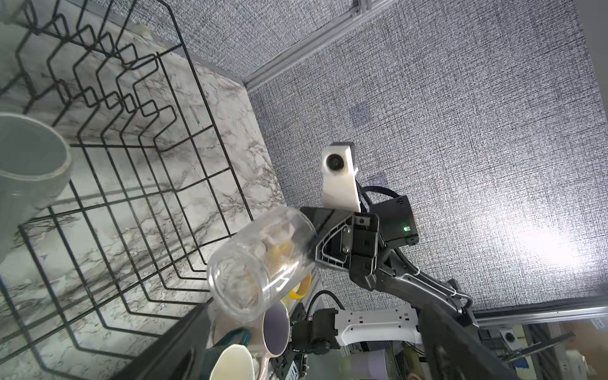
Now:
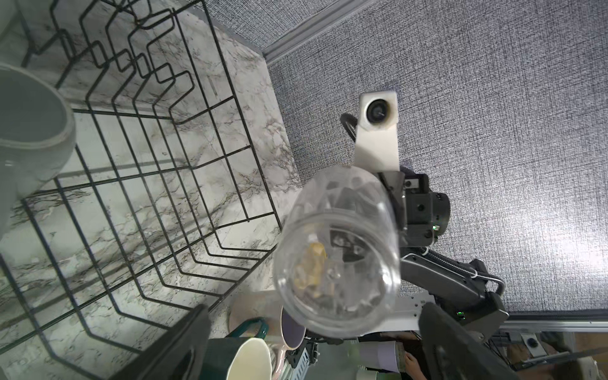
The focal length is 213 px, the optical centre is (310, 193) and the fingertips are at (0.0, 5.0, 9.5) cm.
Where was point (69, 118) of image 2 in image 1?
[68, 153]
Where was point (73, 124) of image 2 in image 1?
[71, 158]
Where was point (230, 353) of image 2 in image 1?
[213, 360]
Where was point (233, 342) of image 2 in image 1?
[217, 351]
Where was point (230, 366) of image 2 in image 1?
[212, 371]
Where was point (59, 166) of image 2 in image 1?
[55, 195]
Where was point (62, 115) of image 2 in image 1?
[62, 151]
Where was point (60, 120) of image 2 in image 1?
[61, 156]
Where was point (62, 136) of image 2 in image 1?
[62, 169]
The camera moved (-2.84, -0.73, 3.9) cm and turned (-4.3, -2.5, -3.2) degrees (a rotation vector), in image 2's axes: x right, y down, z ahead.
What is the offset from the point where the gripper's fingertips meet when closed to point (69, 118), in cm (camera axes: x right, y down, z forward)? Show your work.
Same point in image 1: (68, 153)
Lens distortion: small
With the camera's turn undone = (68, 153) rotated by (4.3, 2.5, 3.2) degrees = (87, 126)
Shift in x = 87 - 69 = 18 px
Pixels from centre = 87 - 310 = -223 px
Depth = (focal length * move right - pixels from centre * move ahead) / shift = (213 * (-2.84) - (-223) * 3.9) / 18 = (-604.92 - (-869.7)) / 18 = 264.78 / 18 = 14.7 cm
Right of the camera ≈ -16.7 cm
Down from the camera ≈ -4.9 cm
From the fingertips = (right, down, depth) - fingertips = (-16.7, -4.9, 14.7) - (0.0, 5.0, 9.5) = (-16.7, -9.9, 5.2) cm
Between the fingers? no
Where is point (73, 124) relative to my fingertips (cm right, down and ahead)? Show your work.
Same point in image 1: (71, 158)
Lens distortion: small
With the camera's turn undone = (71, 158) rotated by (4.3, 2.5, 3.2) degrees = (90, 131)
Shift in x = 90 - 73 = 17 px
Pixels from centre = 90 - 310 = -220 px
Depth = (focal length * move right - pixels from centre * move ahead) / shift = (213 * (-2.84) - (-220) * 3.9) / 17 = (-604.92 - (-858)) / 17 = 253.08 / 17 = 14.9 cm
Right of the camera ≈ -16.7 cm
Down from the camera ≈ -4.6 cm
From the fingertips = (right, down, depth) - fingertips = (-16.7, -4.6, 14.9) - (0.0, 5.0, 9.5) = (-16.7, -9.6, 5.4) cm
Between the fingers? no
